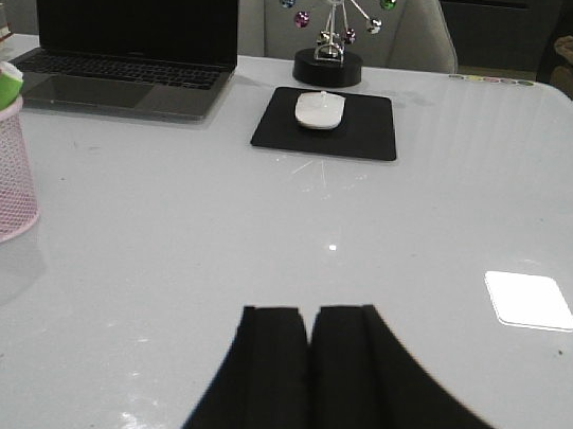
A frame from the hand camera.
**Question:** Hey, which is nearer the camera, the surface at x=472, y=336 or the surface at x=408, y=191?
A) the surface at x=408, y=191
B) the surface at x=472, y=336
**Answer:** B

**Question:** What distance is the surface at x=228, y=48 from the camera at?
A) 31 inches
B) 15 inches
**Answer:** A

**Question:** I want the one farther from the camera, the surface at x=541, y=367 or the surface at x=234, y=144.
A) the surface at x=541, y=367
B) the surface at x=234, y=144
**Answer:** B

